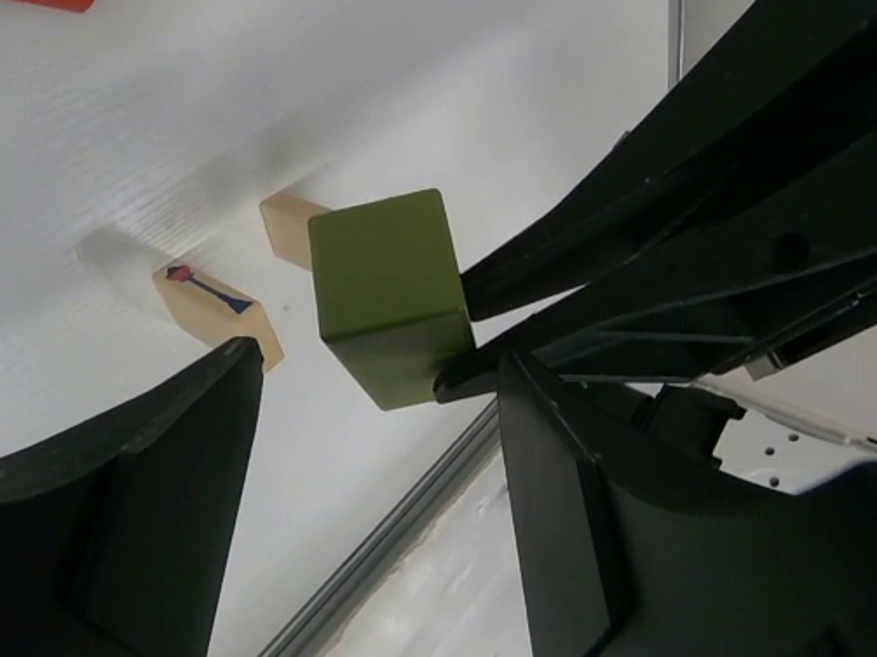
Which is nearer the right edge of the frame, the dark green block at <393, 318> or the narrow pale tan block at <211, 309>?
a: the narrow pale tan block
b: the dark green block
Answer:
b
Suppose a sound pulse were emitted from the camera. Which would it hit sooner, the narrow pale tan block at <211, 309> or the dark green block at <393, 318>?
a: the narrow pale tan block
b: the dark green block
Answer:
b
If the picture were mirrored horizontally, on which side of the narrow pale tan block at <211, 309> would the dark green block at <393, 318> show up, right or left?
a: left
b: right
Answer:
a
